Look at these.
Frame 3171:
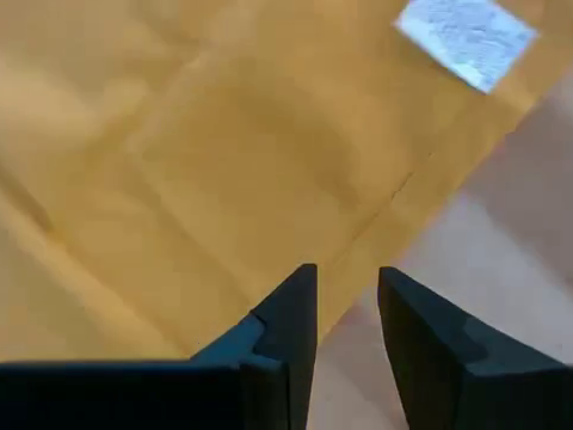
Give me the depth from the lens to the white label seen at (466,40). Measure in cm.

approximately 12.4 cm

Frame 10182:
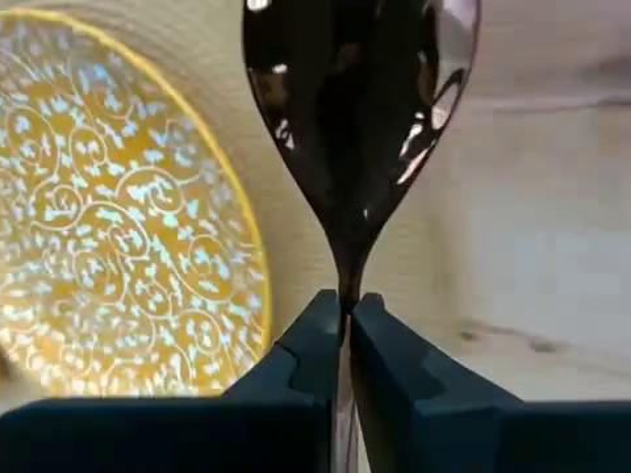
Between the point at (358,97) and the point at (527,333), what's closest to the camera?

the point at (358,97)

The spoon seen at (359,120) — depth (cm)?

approximately 8.8 cm

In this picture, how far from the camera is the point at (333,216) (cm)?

approximately 9.5 cm

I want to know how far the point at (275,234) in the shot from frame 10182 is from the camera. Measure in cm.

approximately 18.2 cm

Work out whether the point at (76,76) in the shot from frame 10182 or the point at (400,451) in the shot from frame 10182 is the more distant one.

the point at (76,76) in the shot from frame 10182

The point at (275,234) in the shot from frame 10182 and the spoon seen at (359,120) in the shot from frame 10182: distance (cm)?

approximately 10.1 cm

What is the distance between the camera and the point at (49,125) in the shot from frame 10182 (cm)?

approximately 20.4 cm

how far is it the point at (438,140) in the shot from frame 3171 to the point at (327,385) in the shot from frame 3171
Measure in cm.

approximately 10.9 cm

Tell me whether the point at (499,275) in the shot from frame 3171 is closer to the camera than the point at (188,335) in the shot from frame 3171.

yes

